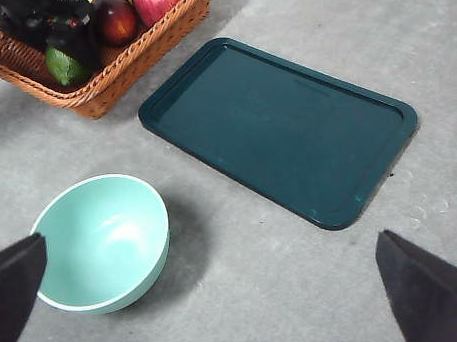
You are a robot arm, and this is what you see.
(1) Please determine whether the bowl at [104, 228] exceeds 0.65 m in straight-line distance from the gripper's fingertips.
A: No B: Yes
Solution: A: No
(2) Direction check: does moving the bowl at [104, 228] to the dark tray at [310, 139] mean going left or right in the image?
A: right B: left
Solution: A: right
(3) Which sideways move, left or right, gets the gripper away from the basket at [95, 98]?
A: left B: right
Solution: B: right
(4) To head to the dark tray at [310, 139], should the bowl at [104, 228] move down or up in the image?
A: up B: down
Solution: A: up
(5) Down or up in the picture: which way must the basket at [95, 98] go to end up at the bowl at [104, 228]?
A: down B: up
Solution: A: down
